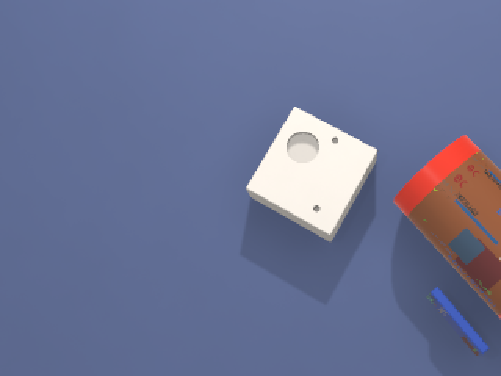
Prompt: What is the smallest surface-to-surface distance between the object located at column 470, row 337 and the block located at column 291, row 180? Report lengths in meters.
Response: 0.078

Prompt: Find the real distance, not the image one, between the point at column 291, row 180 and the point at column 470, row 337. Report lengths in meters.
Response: 0.161

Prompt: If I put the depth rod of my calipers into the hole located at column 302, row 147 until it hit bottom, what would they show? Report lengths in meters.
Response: 0.006

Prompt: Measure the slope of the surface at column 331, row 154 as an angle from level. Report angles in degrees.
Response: 0

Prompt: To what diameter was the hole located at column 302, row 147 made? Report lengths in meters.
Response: 0.024

